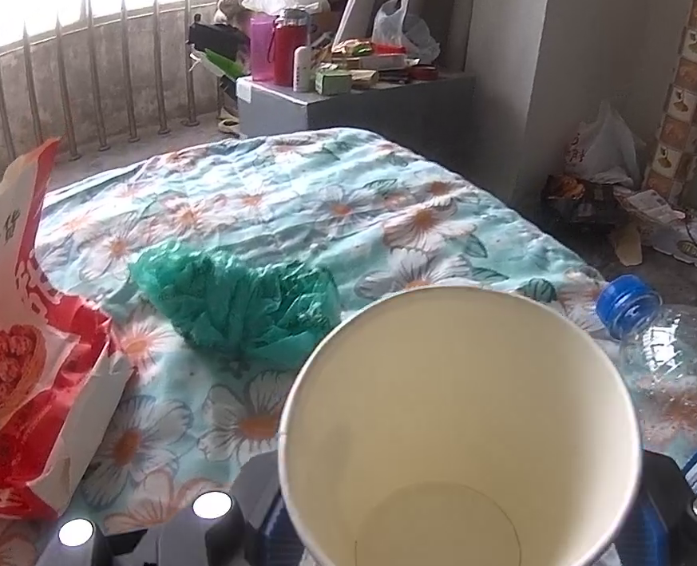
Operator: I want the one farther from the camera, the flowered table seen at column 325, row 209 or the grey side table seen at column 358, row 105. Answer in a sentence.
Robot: The grey side table, it's more distant.
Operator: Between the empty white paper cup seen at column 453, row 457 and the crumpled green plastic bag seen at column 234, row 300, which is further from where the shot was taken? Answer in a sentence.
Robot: The crumpled green plastic bag, it's more distant.
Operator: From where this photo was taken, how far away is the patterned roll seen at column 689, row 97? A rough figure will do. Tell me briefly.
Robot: 46 inches from the camera.
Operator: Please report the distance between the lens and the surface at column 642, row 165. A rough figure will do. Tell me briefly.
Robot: 56 inches, roughly.
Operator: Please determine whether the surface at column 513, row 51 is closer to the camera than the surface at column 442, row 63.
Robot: Yes.
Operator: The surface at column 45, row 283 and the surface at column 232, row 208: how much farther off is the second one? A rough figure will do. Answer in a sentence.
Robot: Depth difference is 3 inches.
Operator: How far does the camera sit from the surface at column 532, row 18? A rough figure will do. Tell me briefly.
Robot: Roughly 46 inches from the viewpoint.
